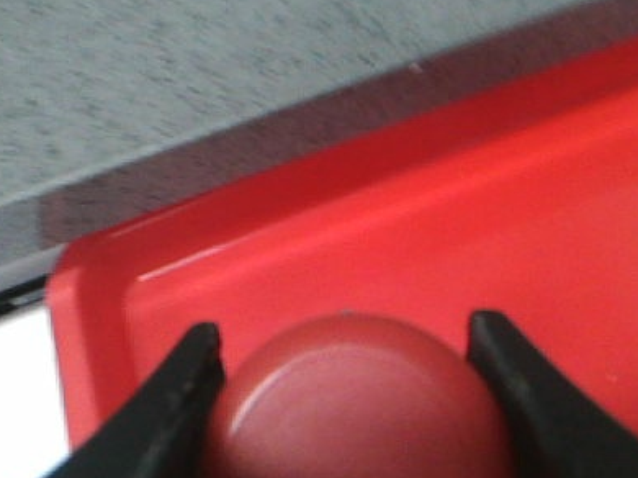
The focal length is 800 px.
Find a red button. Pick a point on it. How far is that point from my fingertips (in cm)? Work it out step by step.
Where the fingertips would meet: pixel (359, 380), depth: about 11.7 cm
Red button: pixel (355, 455), depth: about 8.7 cm
Forward = object depth - fingertip depth = 8.7 - 11.7 = -3.0 cm
Right of the fingertips: about -0.1 cm
Down from the fingertips: about 0.0 cm
Straight-line distance = sqrt(forward^2 + right^2 + down^2) = sqrt((-3.0)^2 + (-0.1)^2 + 0.0^2) = 3.0 cm
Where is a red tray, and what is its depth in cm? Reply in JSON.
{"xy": [635, 198], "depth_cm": 36.5}
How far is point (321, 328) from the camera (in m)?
0.10
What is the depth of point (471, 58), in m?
0.32
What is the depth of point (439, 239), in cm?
36.8
